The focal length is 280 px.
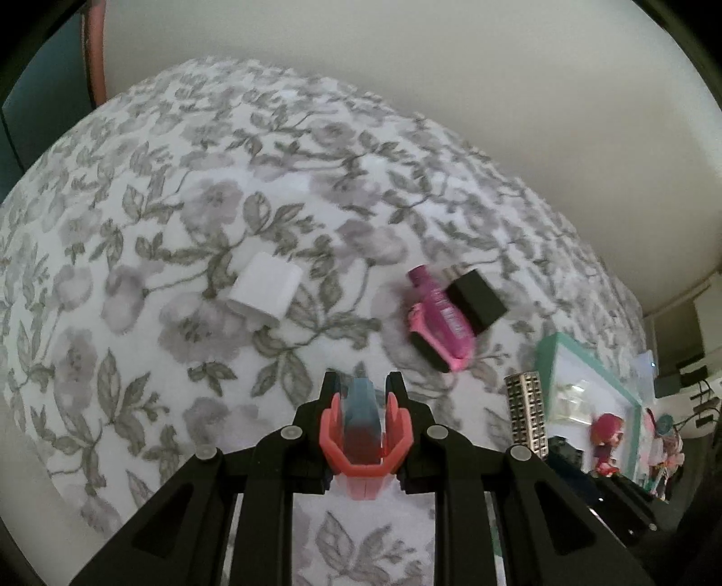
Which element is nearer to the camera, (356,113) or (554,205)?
(356,113)

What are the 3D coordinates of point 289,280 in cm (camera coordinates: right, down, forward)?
(-5.1, -2.1, 19.5)

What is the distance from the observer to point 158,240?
0.19 meters

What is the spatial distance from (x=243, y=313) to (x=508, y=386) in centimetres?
19.0

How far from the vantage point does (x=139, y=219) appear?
196mm

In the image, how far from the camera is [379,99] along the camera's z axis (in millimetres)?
391

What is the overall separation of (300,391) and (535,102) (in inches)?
21.88

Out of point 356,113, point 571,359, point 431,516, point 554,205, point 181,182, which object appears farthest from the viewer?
point 554,205

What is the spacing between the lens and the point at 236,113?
289 millimetres

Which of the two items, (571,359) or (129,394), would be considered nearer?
(129,394)

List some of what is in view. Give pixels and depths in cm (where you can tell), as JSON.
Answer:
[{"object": "white charger block", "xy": [264, 288], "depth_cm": 18.9}, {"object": "pink band", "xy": [419, 323]}, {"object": "black charger", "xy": [478, 296], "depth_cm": 22.6}]

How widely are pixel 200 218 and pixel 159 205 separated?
56 mm

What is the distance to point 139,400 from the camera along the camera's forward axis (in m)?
0.15

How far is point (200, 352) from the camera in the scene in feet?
0.57

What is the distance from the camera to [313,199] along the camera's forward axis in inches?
9.90

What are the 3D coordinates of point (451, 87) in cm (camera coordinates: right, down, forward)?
(16.3, -39.5, 35.4)

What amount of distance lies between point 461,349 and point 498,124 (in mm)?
437

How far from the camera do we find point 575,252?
0.37 m
